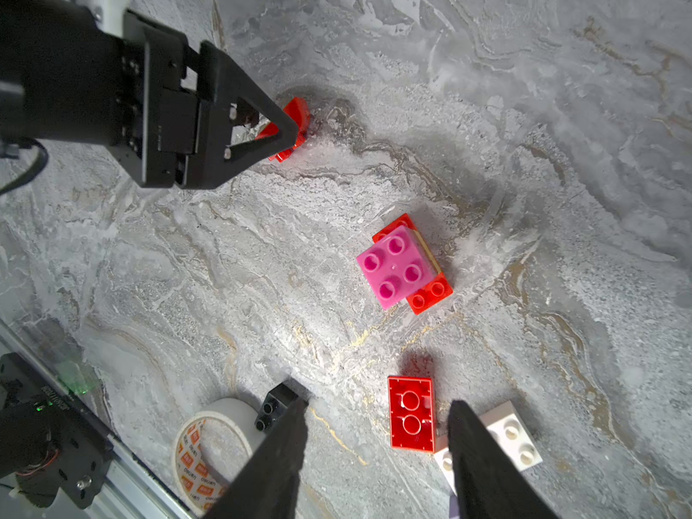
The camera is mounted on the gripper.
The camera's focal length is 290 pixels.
Input: To come in line with the stationary gripper, must the red lego brick at (411, 392) move to the left?
Options: No | Yes
Output: Yes
Input: With the red lego brick at (411, 392) as the reference, is the pink brick at (394, 264) down or up on screen?
Options: up | down
Output: up
